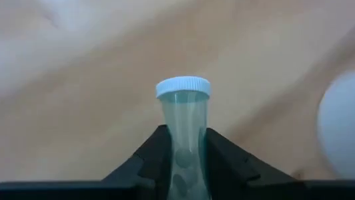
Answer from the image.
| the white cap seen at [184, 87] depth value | 9.1 cm |
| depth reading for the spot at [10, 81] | 13.2 cm |
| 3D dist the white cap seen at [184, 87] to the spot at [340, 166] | 11.7 cm |
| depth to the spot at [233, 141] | 13.8 cm |
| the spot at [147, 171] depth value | 6.3 cm |
